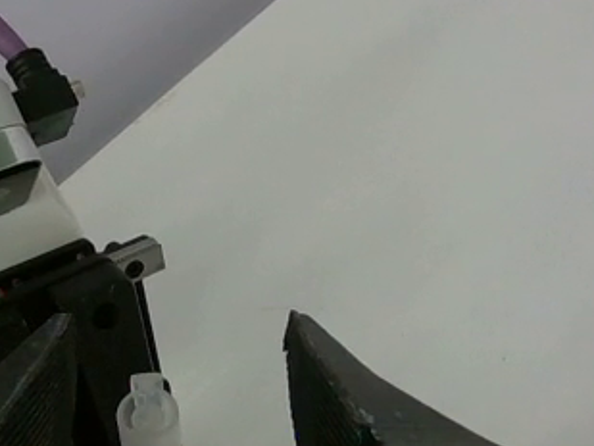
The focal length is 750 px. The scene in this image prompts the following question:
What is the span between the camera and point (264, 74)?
669 millimetres

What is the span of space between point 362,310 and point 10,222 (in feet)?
1.10

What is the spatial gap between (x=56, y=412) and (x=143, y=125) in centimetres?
58.5

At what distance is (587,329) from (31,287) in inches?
13.99

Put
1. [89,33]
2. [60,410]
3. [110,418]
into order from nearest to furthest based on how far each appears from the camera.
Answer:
[60,410] → [110,418] → [89,33]

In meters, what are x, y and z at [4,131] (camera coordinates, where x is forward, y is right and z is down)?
(0.162, -0.065, -0.021)

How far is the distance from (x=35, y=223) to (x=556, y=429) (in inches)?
13.01

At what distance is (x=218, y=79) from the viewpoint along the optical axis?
684 millimetres

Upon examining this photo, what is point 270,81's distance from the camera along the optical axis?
65.9 cm

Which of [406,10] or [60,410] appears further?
[406,10]

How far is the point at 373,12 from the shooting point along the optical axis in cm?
66.4

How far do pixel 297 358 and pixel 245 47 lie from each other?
23.39 inches

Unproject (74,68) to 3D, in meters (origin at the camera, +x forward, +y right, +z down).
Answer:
(0.690, -0.210, -0.146)

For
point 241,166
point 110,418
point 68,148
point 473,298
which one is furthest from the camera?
point 68,148

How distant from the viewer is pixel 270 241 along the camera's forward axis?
0.56 metres

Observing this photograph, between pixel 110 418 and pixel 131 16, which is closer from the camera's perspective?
pixel 110 418

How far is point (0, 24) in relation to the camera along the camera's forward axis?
7.12 inches

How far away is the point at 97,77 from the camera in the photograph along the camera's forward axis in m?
0.71

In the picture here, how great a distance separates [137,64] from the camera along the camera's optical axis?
28.86 inches

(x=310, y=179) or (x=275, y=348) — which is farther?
(x=310, y=179)

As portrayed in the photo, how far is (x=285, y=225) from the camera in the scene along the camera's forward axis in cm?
56.6

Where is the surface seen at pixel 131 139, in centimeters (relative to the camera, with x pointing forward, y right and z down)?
(67.8, -15.2, -7.7)

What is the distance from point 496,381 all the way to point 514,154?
0.17 meters
